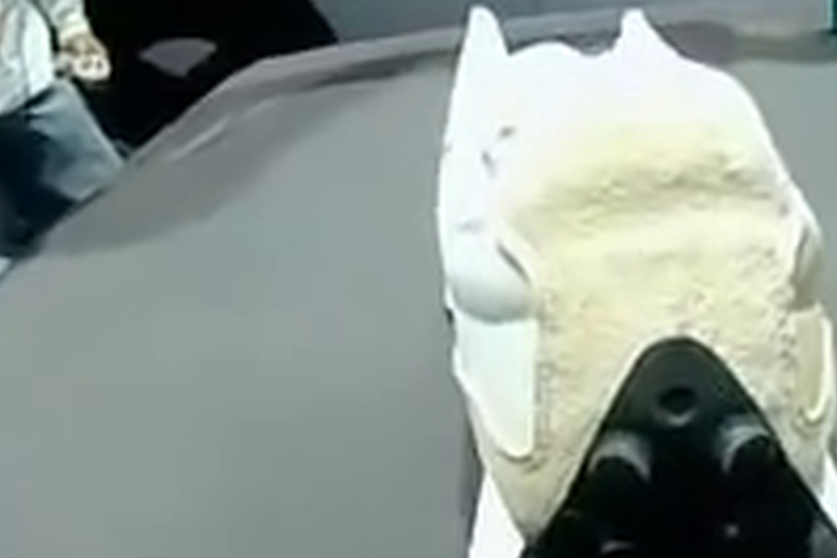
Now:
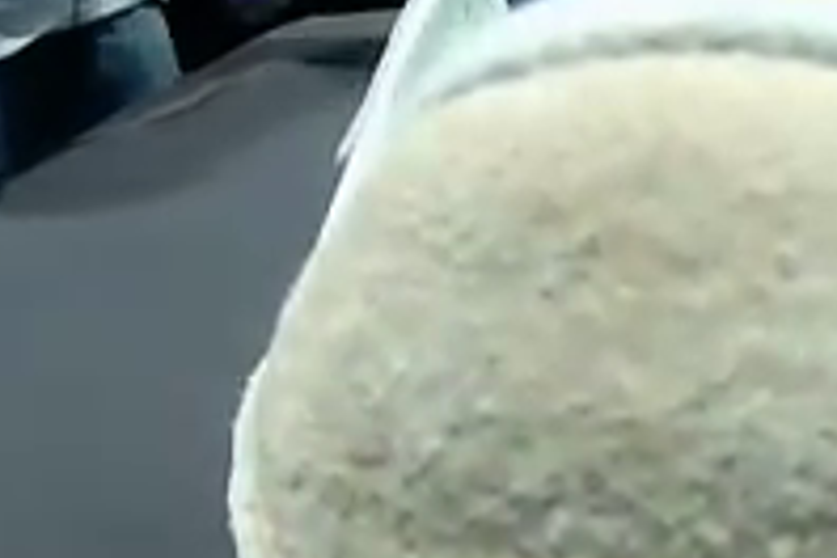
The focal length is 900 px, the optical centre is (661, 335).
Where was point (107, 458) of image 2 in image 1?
[232, 395]
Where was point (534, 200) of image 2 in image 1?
[573, 127]
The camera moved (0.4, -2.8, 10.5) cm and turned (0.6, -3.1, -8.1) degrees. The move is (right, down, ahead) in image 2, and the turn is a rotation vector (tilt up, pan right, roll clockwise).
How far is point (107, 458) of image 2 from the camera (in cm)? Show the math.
In image 1: (232, 395)
Lens distortion: too large to triangulate
Depth ≈ 20.2 cm
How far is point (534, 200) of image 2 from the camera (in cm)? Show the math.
In image 1: (573, 127)
Lens distortion: small
Corrected for the turn = (573, 127) rotated by (-0.6, 3.1, 8.1) degrees = (651, 131)
Disparity in x = 651 - 534 = 117 px
Pixels from centre = 651 - 661 = -10 px
Depth = (focal length · move right - pixels from centre · move ahead) / disparity = (900 · 0.4 - (-10) · 10.5) / 117 = (360 - (-105)) / 117 = 465 / 117 = 4.0 cm
